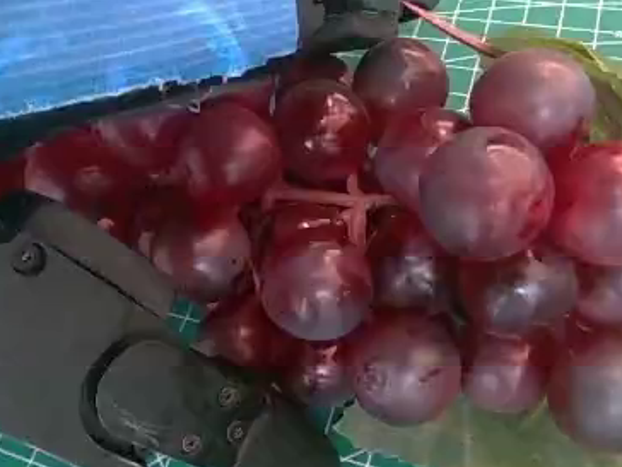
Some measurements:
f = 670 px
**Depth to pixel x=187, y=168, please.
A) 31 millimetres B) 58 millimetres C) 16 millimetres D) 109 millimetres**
D

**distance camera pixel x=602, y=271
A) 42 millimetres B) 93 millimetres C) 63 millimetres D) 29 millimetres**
B

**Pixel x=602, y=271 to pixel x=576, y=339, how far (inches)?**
0.4 inches

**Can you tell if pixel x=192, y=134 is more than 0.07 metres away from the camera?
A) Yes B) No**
A

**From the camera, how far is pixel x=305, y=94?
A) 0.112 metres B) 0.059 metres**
A

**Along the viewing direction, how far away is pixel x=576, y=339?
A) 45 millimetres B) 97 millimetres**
B

